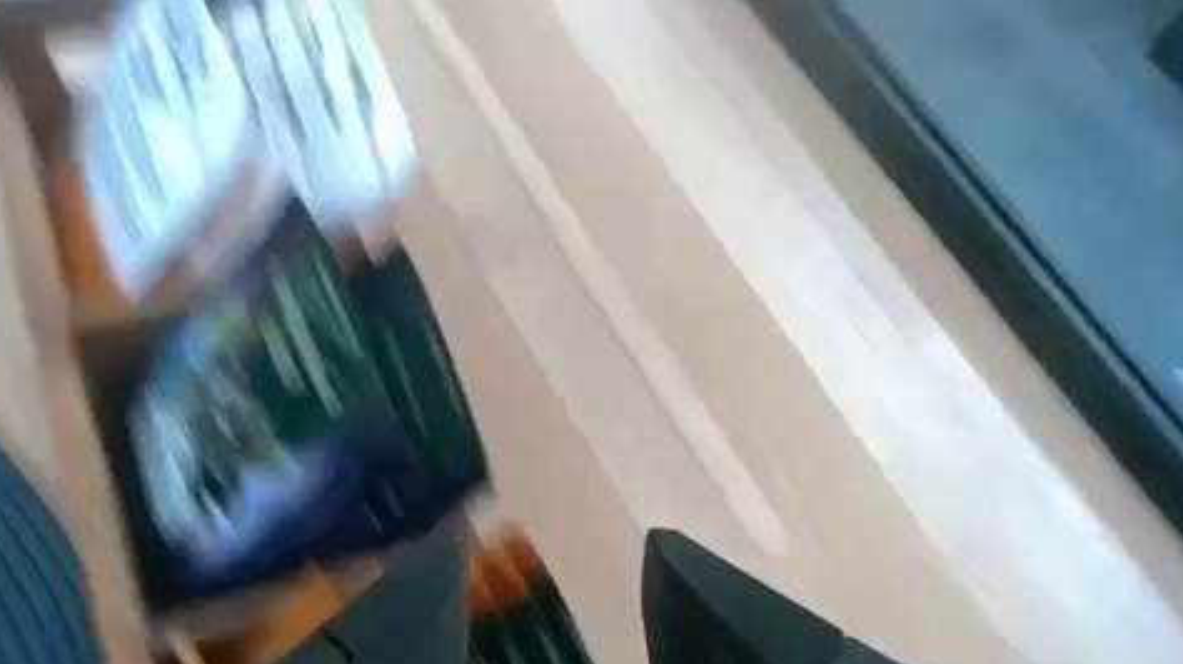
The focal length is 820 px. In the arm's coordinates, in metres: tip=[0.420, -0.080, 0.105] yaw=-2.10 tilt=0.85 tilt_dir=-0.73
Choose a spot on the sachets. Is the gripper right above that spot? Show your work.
Sachets: pixel (285, 408)
Where the gripper would land: (492, 648)
Gap right in the image ≈ -0.041 m
Gap up in the image ≈ 0.050 m
Image right, in the arm's axes = (cos(yaw), sin(yaw)) = (cos(-2.10), sin(-2.10)) = (-0.505, -0.863)
Image up, in the arm's axes = (-sin(yaw), cos(yaw)) = (0.863, -0.505)
Move = gap right × image right + gap up × image up = -0.041 × (-0.505, -0.863) + 0.050 × (0.863, -0.505) = (0.064, 0.010) m
New position = tip + move = (0.420, -0.080) + (0.064, 0.010) = (0.484, -0.070) m
Length of the move = √(0.064² + 0.010²) = 0.065 m
Lined up (within 0.02 m)? 0.065 ≥ 0.02, so no
